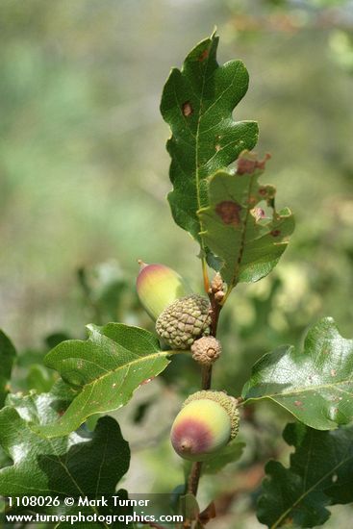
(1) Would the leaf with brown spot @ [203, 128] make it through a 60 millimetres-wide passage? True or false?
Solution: true
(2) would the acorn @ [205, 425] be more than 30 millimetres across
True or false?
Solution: false
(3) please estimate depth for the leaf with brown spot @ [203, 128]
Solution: around 309 millimetres
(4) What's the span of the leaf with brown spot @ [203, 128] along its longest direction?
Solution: around 71 millimetres
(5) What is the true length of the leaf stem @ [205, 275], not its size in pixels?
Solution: around 12 millimetres
